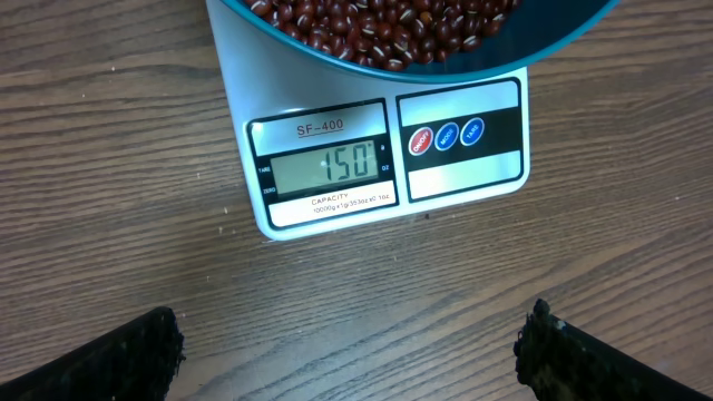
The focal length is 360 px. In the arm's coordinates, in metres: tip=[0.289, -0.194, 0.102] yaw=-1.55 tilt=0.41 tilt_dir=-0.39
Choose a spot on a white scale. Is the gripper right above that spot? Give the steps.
White scale: at (323, 167)
Where the gripper would land: (323, 244)
Error right in the picture ≈ -0.001 m
Error up in the picture ≈ 0.043 m
Picture right, in the arm's axes = (cos(yaw), sin(yaw)) = (cos(-1.55), sin(-1.55)) = (0.021, -1.000)
Picture up, in the arm's axes = (-sin(yaw), cos(yaw)) = (1.000, 0.021)
Move = error right * picture right + error up * picture up = -0.001 * (0.021, -1.000) + 0.043 * (1.000, 0.021) = (0.043, 0.002) m
New position = tip + move = (0.289, -0.194) + (0.043, 0.002) = (0.332, -0.192) m
Length of the move = sqrt(0.043^2 + 0.002^2) = 0.043 m
Lined up (within 0.02 m)? 0.043 >= 0.02, so no
